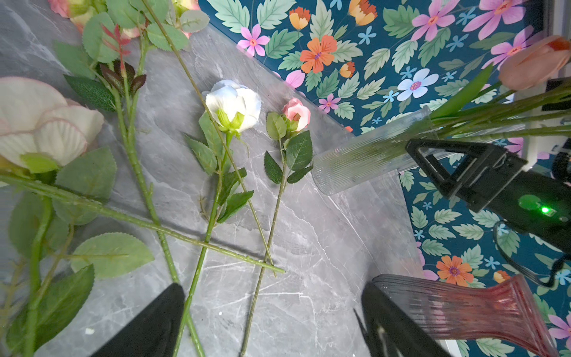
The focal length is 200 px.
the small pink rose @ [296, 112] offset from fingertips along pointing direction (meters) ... 0.308
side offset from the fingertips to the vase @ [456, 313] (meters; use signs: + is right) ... 0.292
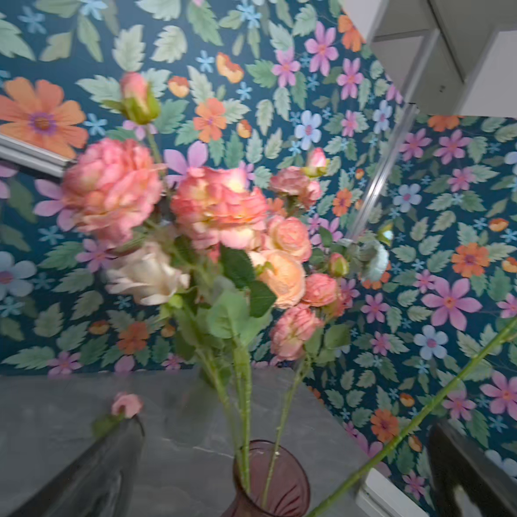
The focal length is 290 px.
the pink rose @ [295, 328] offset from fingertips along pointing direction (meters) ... 0.245
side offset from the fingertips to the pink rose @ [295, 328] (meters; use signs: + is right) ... 0.008
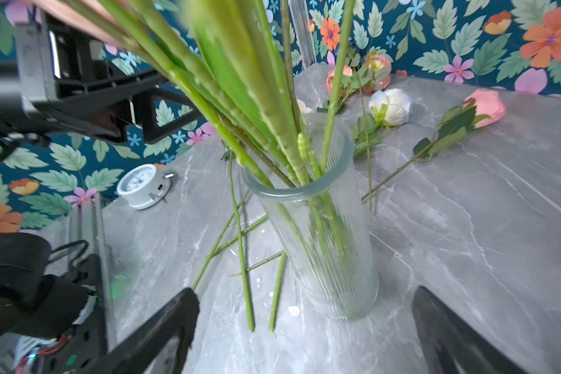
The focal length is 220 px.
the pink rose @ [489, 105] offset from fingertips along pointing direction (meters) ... 0.278
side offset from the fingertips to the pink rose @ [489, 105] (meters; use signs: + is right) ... 0.286
